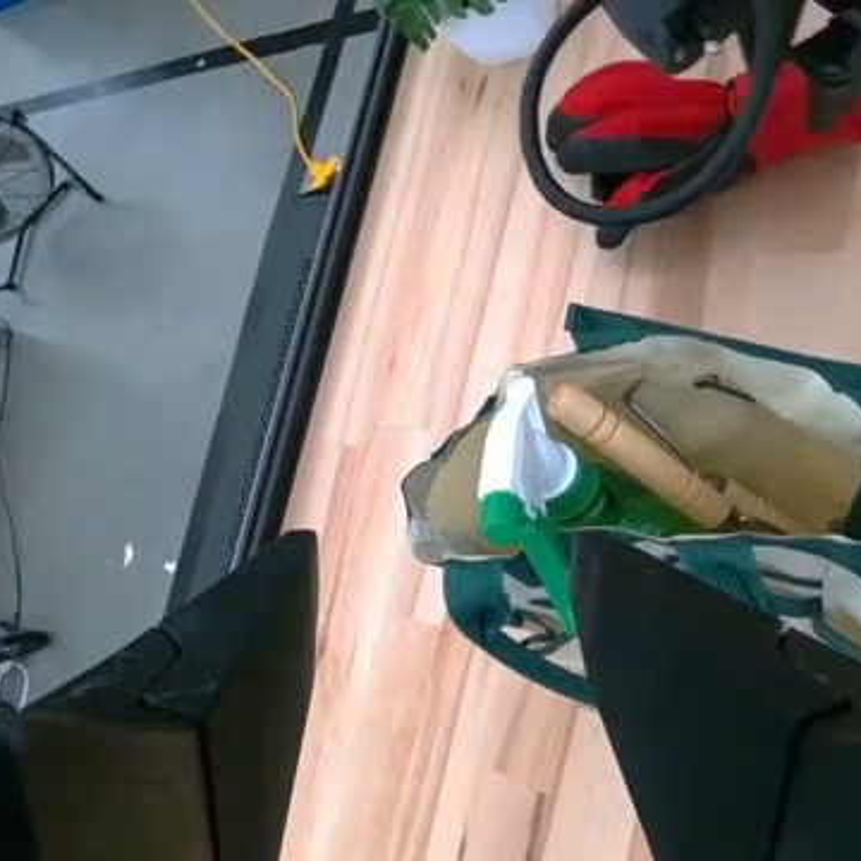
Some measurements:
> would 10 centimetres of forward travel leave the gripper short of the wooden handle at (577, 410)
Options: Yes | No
Yes
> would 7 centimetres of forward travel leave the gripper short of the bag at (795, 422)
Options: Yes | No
Yes
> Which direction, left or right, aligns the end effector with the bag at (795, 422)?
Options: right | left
right
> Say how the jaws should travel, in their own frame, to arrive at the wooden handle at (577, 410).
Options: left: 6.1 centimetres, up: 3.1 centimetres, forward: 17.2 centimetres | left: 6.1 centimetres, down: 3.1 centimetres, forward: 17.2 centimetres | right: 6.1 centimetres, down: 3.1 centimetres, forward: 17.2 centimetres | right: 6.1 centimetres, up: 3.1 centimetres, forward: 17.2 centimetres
right: 6.1 centimetres, down: 3.1 centimetres, forward: 17.2 centimetres
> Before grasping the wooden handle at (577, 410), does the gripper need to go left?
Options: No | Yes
No
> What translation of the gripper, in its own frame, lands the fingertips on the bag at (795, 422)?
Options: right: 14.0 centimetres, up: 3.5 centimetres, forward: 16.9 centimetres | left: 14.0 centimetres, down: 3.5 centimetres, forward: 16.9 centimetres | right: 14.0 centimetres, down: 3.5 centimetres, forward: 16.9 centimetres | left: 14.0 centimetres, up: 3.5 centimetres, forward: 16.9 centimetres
right: 14.0 centimetres, down: 3.5 centimetres, forward: 16.9 centimetres
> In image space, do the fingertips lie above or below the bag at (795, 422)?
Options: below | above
below
